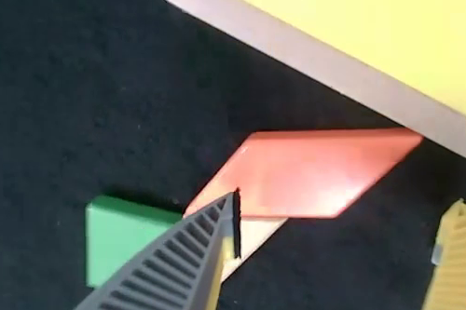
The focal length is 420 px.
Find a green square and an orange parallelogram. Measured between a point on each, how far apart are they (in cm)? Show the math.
Green square: pixel (123, 232), depth ≈ 14.3 cm
Orange parallelogram: pixel (313, 169), depth ≈ 12.4 cm
Difference in the image plane ≈ 6.7 cm
Depth difference = 14.3 − 12.4 = 1.9 cm
Straight-line distance = √(difference in the image plane² + depth difference²) = √(6.7² + 1.9²) = 7.0 cm
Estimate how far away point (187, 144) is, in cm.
13.4
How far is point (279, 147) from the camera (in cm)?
12.4
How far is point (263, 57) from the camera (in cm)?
11.9
